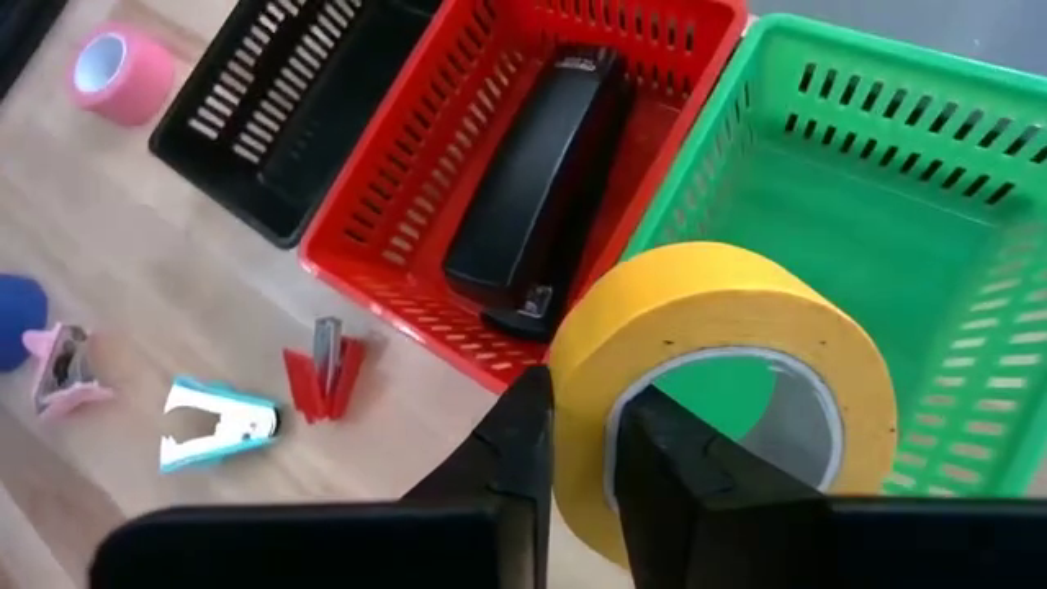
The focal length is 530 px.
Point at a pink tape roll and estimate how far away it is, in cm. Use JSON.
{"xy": [120, 69], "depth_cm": 31.8}
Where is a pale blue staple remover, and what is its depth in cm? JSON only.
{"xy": [216, 421], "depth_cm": 26.1}
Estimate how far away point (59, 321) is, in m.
0.322
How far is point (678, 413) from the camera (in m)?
0.082
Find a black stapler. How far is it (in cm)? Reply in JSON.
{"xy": [532, 187], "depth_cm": 18.5}
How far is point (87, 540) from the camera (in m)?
0.279
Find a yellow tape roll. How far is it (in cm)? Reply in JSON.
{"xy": [718, 354], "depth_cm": 8.6}
